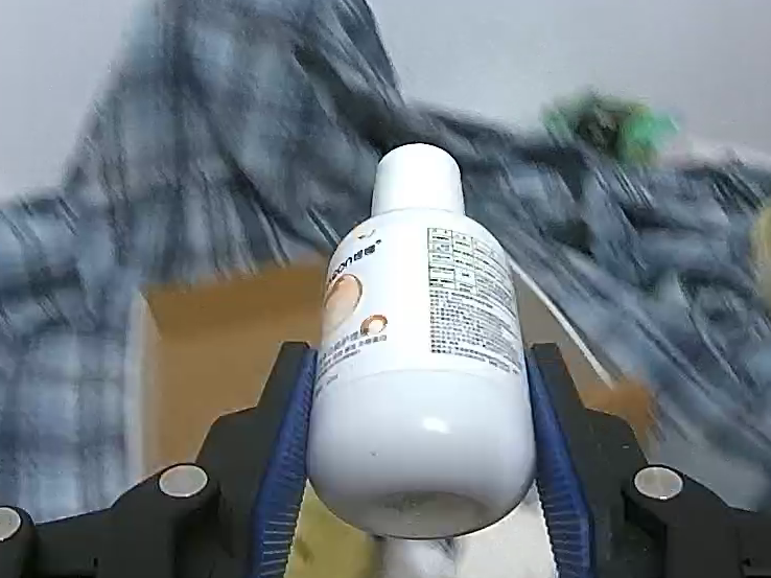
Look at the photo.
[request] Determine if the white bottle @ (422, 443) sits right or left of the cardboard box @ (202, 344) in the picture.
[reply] right
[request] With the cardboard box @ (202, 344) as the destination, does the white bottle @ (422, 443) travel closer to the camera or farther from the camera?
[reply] farther
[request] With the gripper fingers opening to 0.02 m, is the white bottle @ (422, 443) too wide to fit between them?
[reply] yep
